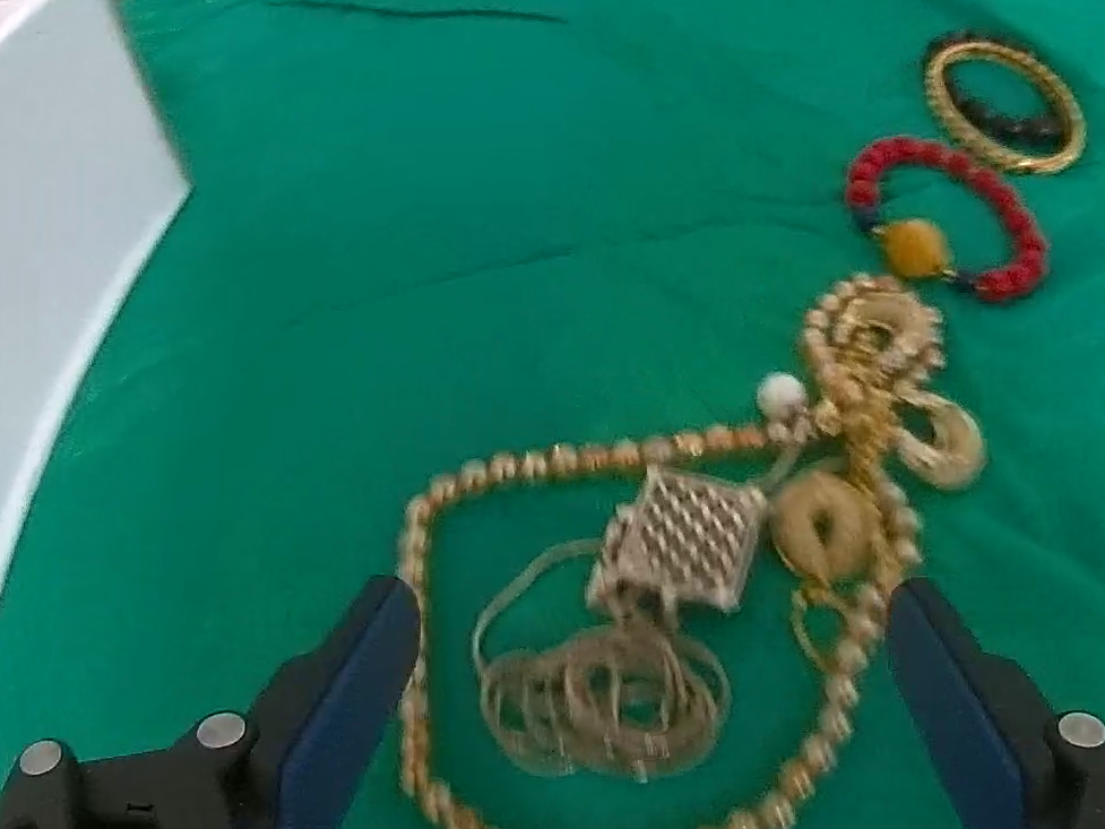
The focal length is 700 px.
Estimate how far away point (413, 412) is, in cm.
16.1
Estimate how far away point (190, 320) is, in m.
0.173
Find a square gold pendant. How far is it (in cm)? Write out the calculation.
Location: (685, 541)
Edges: (606, 532), (755, 556)
Apparent size = √((755 - 606)² + (556 - 532)²) = 151 px
Actual size ≈ 3.0 cm
Depth = focal length · actual size / apparent size = 700 · 3.0 / 151 = 13.9 cm
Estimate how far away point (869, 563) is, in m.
0.143
